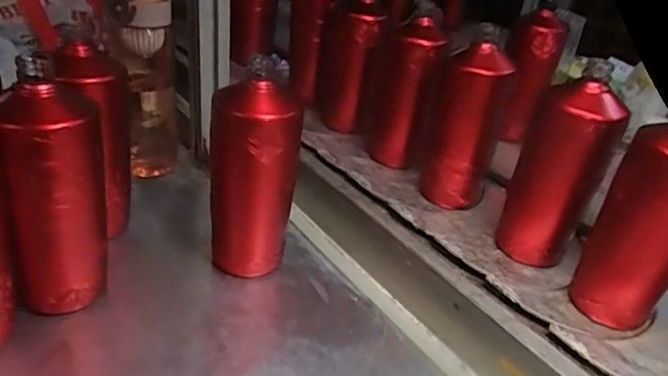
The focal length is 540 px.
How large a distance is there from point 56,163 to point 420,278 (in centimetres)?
36.9

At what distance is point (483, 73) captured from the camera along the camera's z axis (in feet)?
2.019

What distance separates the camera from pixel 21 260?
1.408 feet

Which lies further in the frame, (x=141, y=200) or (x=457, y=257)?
(x=141, y=200)

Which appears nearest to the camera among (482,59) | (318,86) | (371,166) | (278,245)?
(278,245)

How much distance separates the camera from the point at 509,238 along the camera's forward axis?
596 millimetres

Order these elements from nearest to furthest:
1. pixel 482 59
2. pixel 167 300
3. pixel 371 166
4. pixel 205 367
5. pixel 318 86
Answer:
pixel 205 367 < pixel 167 300 < pixel 482 59 < pixel 371 166 < pixel 318 86

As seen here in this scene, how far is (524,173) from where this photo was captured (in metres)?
0.578

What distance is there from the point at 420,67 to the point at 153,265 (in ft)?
1.360

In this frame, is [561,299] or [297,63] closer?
[561,299]

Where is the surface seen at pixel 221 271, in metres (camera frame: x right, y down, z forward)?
(-0.117, 0.087, 0.561)

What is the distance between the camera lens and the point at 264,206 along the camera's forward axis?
0.523m

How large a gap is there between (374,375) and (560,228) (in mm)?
263

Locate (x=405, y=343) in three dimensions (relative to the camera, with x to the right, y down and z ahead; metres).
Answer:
(0.067, 0.146, 0.506)

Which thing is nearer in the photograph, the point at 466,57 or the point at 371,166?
the point at 466,57

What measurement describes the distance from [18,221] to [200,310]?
17.6cm

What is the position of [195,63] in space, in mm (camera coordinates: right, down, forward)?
(-224, -201, 869)

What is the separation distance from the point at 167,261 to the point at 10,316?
168 mm

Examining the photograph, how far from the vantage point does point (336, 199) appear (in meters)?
0.691

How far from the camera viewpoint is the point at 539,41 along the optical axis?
83.9 cm

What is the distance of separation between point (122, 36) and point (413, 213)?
0.417 metres

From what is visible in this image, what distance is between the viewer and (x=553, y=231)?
573 mm

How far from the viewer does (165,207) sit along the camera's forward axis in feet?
2.142
